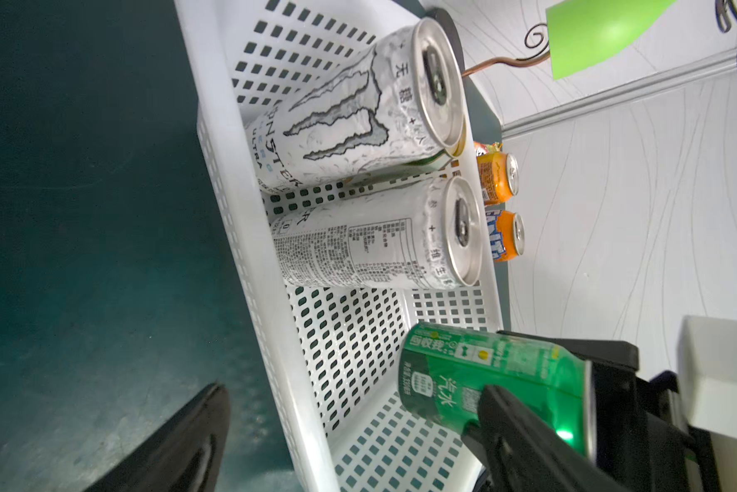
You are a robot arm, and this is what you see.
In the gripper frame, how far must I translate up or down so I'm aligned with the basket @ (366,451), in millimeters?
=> down by 176 millimetres
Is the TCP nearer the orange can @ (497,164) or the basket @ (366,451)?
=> the basket
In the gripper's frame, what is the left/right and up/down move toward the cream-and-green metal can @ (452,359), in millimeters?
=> right by 55 millimetres; down by 39 millimetres
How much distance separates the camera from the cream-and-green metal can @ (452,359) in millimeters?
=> about 158 millimetres
